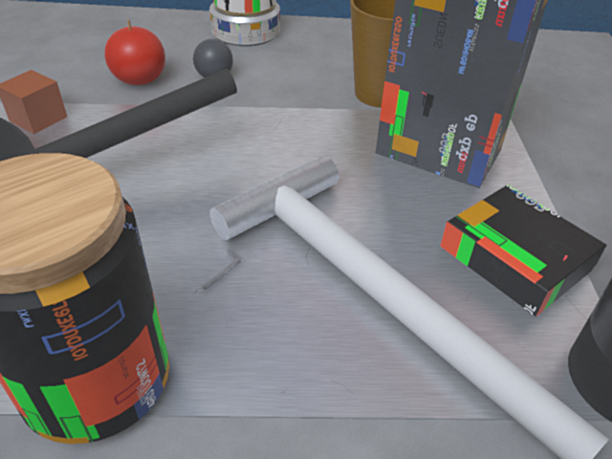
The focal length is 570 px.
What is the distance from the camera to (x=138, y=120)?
45.7cm

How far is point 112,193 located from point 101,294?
0.148 feet

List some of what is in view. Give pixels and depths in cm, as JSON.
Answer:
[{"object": "ball", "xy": [212, 57], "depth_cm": 59.1}, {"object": "box", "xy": [522, 248], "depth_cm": 40.1}, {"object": "cube", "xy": [32, 101], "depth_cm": 52.0}, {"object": "hammer", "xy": [409, 305], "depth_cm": 36.5}]

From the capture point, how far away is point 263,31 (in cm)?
67.5

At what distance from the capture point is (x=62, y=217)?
0.804 ft

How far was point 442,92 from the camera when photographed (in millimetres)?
455

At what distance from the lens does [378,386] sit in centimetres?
34.8

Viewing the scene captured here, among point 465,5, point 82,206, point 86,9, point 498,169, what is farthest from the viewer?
point 86,9

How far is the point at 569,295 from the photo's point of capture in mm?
406

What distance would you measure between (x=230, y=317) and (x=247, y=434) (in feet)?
0.274

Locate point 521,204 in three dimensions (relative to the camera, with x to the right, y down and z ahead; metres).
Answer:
(0.165, -0.019, 0.436)

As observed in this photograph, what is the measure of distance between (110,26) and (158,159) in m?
0.303

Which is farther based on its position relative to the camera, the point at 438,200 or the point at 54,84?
the point at 54,84

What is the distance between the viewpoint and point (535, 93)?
0.620 metres

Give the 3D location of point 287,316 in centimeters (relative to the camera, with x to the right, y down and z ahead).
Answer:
(-1.3, 5.9, 38.6)

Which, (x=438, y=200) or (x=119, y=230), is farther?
(x=438, y=200)

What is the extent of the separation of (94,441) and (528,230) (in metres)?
0.317

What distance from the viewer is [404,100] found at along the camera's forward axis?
0.478m
